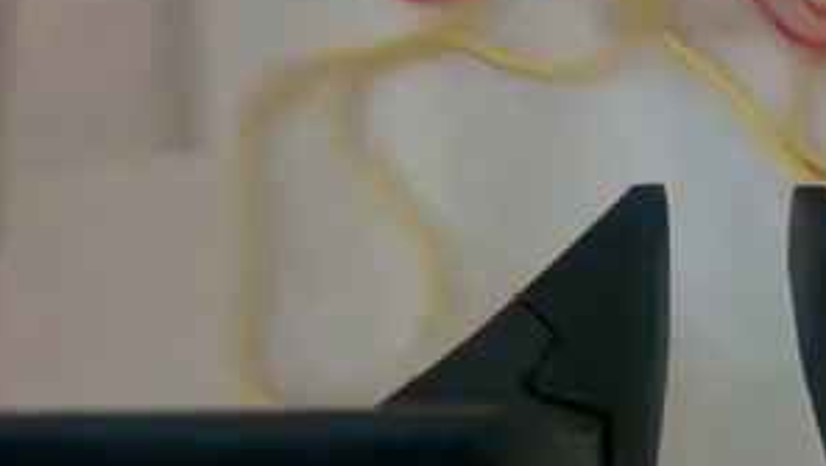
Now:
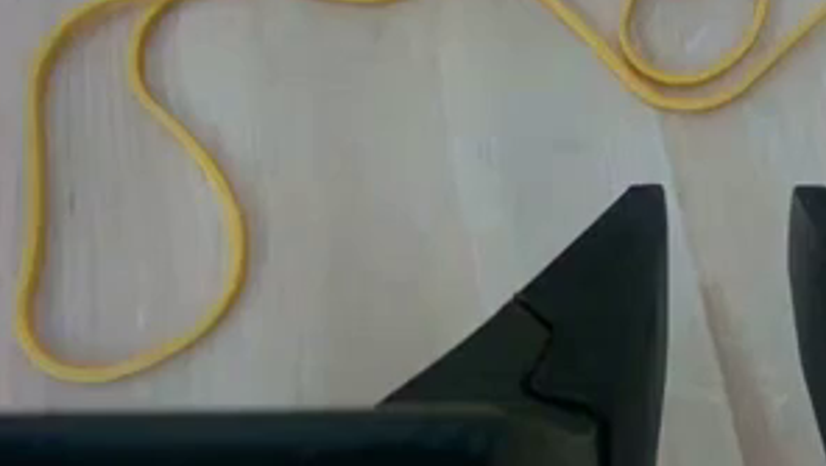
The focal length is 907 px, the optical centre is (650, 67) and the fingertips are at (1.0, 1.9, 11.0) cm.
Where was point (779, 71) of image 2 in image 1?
out of view
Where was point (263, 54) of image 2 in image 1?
[462, 120]
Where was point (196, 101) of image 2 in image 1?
[400, 160]
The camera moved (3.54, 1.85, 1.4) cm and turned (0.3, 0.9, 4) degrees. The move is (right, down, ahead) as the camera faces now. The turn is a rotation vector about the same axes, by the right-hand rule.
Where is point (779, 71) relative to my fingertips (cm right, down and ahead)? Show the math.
Match in image 1: out of view, so can't triangulate
Depth by eye ≈ 19.1 cm
Right of the camera = (x - centre x) * depth / focal length = (779 - 650) * 19.1 / 907 = 2.7 cm
Down from the camera = (y - centre y) * depth / focal length = (71 - 67) * 19.1 / 907 = 0.1 cm
Offset = (right, down, depth) - fingertips = (2.7, 0.1, 19.1) - (1.0, 1.9, 11.0) = (1.7, -1.8, 8.1) cm
Between the fingers? no
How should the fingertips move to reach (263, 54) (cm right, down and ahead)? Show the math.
Match in image 1: (462, 120)
Lens distortion: small
With the camera's turn undone = (462, 120) rotated by (-0.3, -0.9, -4) degrees = (451, 138)
Shift in x = 451 - 263 = 188 px
Pixels from centre = 451 - 650 = -199 px
Depth = (focal length * move right - pixels from centre * move ahead) / shift = (907 * 3.54 - (-199) * 1.4) / 188 = (3210.78 - (-278.6)) / 188 = 3489.38 / 188 = 18.6 cm
Right of the camera = (x - centre x) * depth / focal length = (263 - 650) * 18.6 / 907 = -7.9 cm
Down from the camera = (y - centre y) * depth / focal length = (54 - 67) * 18.6 / 907 = -0.3 cm
Offset = (right, down, depth) - fingertips = (-7.9, -0.3, 18.6) - (1.0, 1.9, 11.0) = (-8.9, -2.2, 7.6) cm
Between the fingers? no
